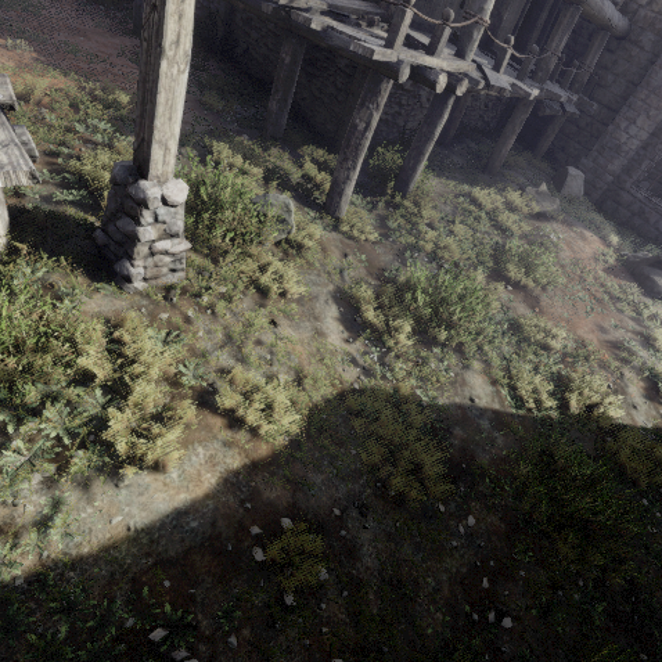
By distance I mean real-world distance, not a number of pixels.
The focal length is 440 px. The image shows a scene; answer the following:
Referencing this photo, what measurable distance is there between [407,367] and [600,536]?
3158 mm

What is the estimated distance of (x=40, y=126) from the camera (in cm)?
615

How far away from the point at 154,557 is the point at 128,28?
12.6 m

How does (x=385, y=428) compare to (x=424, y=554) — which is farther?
(x=385, y=428)

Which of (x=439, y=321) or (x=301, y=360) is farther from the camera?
(x=439, y=321)

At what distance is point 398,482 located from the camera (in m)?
5.09

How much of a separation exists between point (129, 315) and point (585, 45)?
18.8 m

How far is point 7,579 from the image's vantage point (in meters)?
2.87

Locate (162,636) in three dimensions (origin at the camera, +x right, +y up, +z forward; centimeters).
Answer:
(-113, -206, 305)

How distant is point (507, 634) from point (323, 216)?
701 cm

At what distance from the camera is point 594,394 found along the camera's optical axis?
6948mm

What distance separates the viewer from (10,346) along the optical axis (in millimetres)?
3509

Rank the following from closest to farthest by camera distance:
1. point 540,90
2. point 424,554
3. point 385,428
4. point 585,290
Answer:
point 424,554, point 385,428, point 585,290, point 540,90

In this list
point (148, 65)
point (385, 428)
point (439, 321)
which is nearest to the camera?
point (148, 65)

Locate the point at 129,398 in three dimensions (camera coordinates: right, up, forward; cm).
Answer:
(-174, -58, 393)

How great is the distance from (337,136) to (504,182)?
5.51m

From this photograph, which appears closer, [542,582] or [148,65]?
[148,65]

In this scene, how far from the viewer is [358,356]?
6.19 meters

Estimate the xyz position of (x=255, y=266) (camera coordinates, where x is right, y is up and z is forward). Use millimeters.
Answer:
(-1044, 905, 6274)

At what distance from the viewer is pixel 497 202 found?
1145 cm

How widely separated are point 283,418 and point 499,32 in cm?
1295

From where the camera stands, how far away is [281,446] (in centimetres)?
449

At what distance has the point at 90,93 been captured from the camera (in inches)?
302
